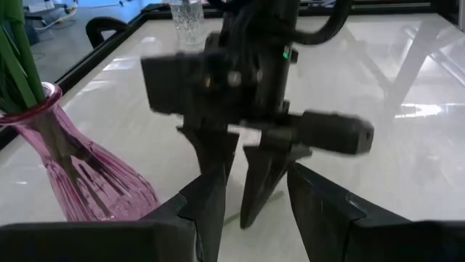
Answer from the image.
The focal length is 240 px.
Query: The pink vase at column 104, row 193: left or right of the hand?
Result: Left
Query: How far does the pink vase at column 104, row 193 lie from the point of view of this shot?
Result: Approx. 167 mm
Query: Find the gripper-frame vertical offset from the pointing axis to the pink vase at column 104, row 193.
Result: Down 41 mm
